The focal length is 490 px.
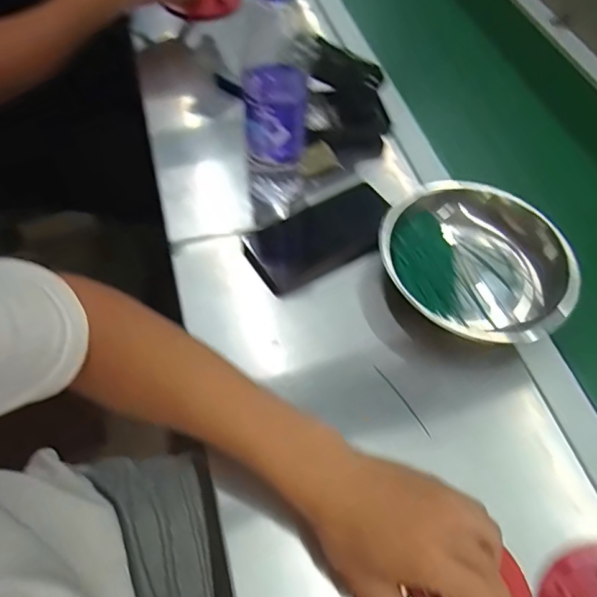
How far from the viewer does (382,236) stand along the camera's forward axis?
1.632 ft

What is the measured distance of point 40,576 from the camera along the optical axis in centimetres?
36.7

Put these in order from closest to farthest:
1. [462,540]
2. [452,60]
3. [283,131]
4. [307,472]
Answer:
[462,540]
[307,472]
[283,131]
[452,60]

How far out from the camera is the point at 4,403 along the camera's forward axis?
10.67 inches

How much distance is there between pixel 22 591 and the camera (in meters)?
0.35

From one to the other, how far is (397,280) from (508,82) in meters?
0.92

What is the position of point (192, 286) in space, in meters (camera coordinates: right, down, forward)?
(-0.111, -0.012, 0.513)

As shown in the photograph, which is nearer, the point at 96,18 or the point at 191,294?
the point at 191,294

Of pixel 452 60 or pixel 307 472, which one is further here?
pixel 452 60

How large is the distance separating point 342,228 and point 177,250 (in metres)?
0.17

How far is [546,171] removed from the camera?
44.05 inches

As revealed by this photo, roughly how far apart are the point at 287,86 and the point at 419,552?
1.384 ft

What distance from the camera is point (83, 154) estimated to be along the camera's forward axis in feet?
2.61

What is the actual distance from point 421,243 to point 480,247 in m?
0.07

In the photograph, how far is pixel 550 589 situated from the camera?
354 millimetres

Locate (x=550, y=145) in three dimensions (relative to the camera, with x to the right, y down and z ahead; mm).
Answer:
(565, -342, 1098)

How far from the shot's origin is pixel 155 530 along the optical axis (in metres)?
0.48

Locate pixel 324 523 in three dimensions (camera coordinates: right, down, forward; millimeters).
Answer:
(17, 151, 328)

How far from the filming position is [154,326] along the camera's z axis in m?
0.38

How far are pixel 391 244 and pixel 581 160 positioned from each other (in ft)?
2.61

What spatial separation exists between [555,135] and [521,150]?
98 millimetres

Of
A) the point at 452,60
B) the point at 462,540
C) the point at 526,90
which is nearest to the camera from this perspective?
the point at 462,540

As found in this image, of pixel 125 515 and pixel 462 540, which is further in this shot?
pixel 125 515
